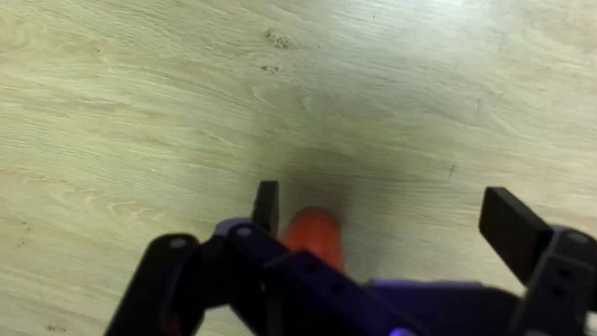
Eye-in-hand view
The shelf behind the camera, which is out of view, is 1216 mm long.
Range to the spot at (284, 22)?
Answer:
Looking through the camera, the spot at (284, 22) is about 0.346 m away.
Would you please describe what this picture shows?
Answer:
A dark gripper with some purple parts is seen above a pale wood-grain surface, with a rounded red-orange object partly hidden behind it.
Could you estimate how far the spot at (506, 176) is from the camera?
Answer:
The range from the camera to the spot at (506, 176) is 0.361 m.
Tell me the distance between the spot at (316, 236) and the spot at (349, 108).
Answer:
Going straight from the spot at (316, 236) to the spot at (349, 108) covers 0.125 m.
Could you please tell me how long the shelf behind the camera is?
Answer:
The shelf behind the camera is 1216 mm long.
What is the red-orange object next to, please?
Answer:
The red-orange object is next to the gripper's left finger.
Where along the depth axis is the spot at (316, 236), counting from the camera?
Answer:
The spot at (316, 236) lies at roughly 0.336 m from the camera.
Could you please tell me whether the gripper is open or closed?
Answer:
It is open.
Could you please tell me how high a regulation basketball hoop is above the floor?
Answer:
10 feet (about 3.05 m).
